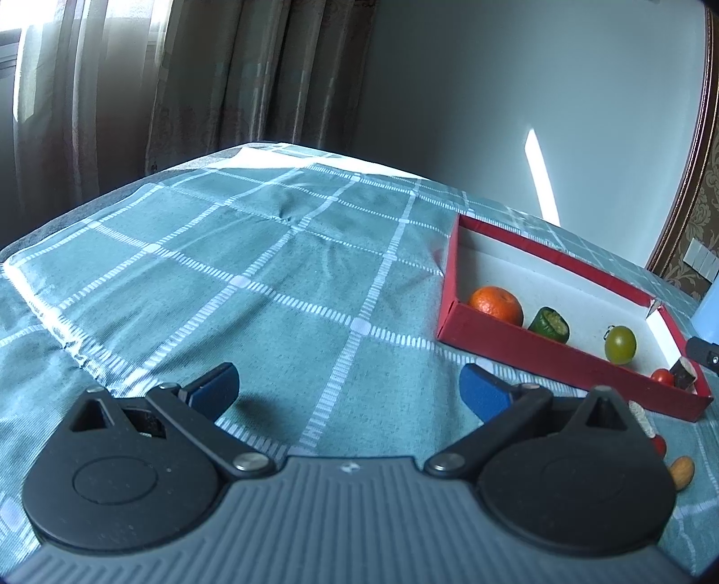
> In this picture, how far from the camera is point [100, 214]? No need to be exact. Say it as you would aloud.
Two hundred seventy millimetres
> What's the depth of point [303, 341] in this frame? No need to be exact. Say it as you would aloud.
One hundred ninety-seven millimetres
> Does point [196, 534] appear closer to the camera than point [428, 408] in this picture? Return a boolean.
True
> Give me the range from the camera to point [215, 458]. No need to be exact. Say it as you would aloud.
Sixty-one millimetres
